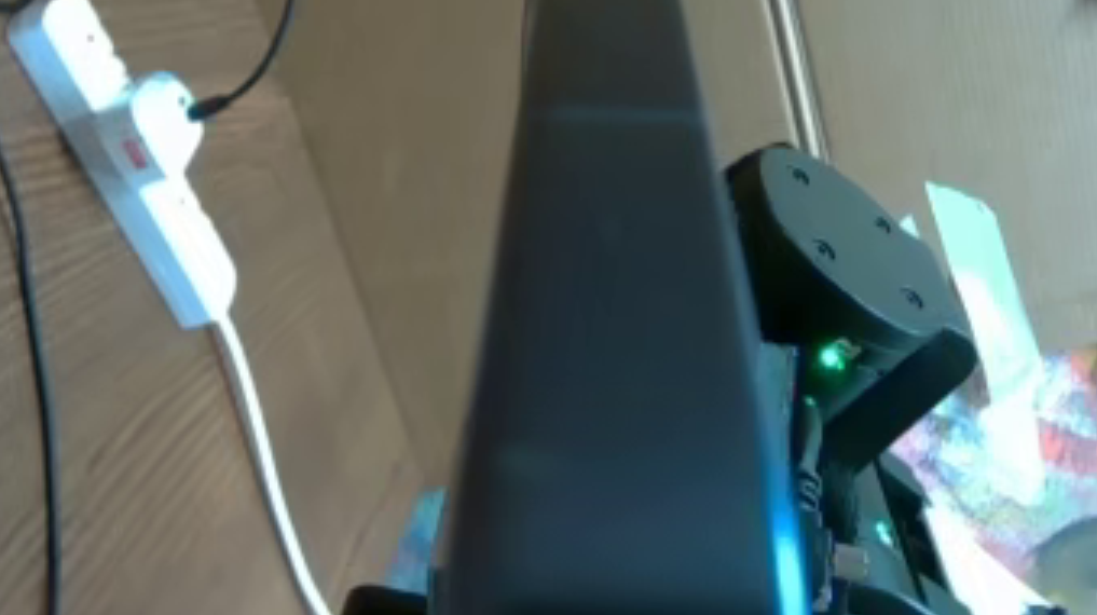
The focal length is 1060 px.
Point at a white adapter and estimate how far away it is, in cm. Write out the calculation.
Pixel: (127, 124)
Edge pixels: (95, 181), (195, 121)
Size in the image = sqrt((195 - 95)^2 + (181 - 121)^2) = 117 px
True size: about 6.4 cm
Depth = focal length * true size / size in the image = 1060 * 6.4 / 117 = 58.0 cm
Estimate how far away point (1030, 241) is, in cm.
93.4
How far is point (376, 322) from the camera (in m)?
1.011
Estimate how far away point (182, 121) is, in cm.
59.4
